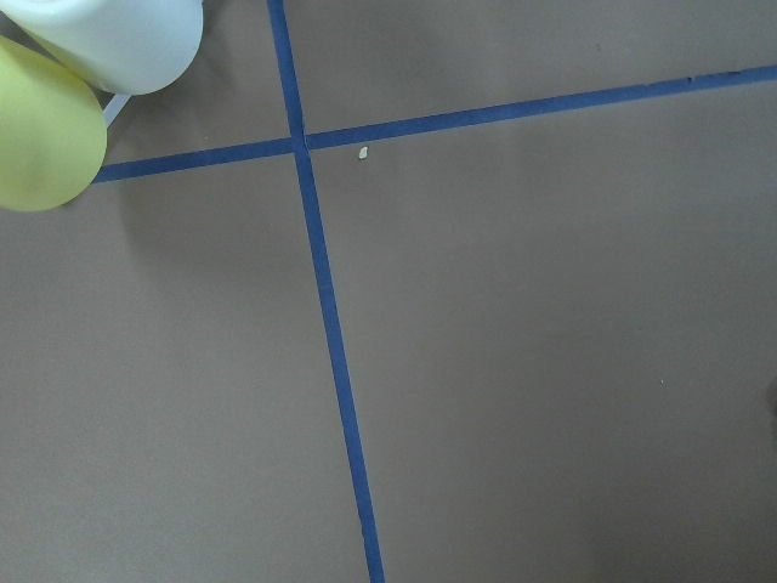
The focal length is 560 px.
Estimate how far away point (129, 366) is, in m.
0.363
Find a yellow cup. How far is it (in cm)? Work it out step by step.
Position in the image: (52, 124)
Opposite edges: (53, 62), (53, 207)
Size in the image = 207 - 62 = 145 px
True size ≈ 6.6 cm
Distance from the camera = focal length * true size / size in the image = 560 * 6.6 / 145 = 25.5 cm
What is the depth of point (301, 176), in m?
0.365
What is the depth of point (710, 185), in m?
0.387
